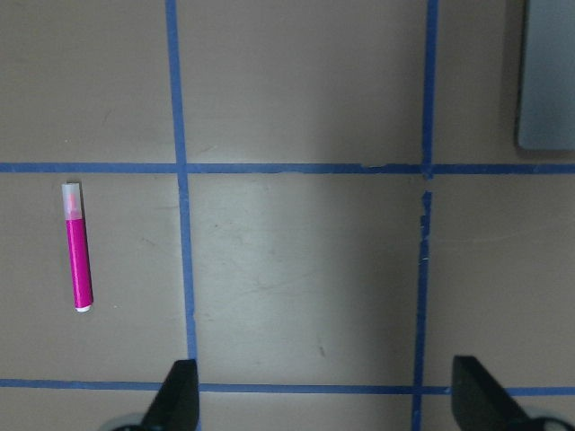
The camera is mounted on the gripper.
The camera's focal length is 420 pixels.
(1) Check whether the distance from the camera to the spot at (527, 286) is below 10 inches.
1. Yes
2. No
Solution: 2. No
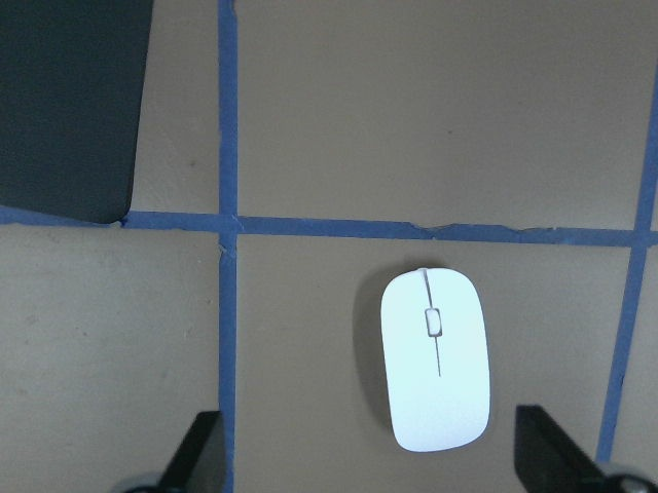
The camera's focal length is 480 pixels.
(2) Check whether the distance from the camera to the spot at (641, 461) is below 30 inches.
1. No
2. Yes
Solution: 2. Yes
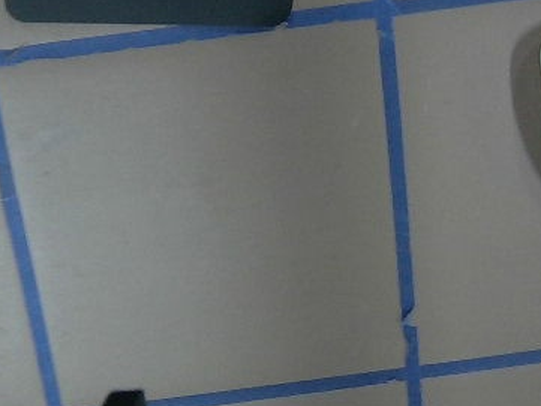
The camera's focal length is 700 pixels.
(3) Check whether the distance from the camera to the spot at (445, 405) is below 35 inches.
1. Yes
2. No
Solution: 1. Yes
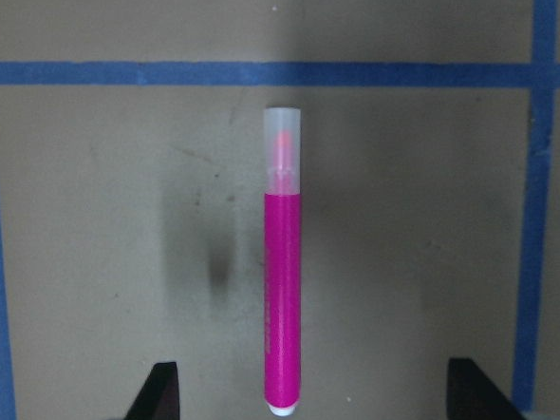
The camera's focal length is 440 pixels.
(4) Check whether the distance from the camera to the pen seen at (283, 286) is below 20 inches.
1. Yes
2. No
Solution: 1. Yes
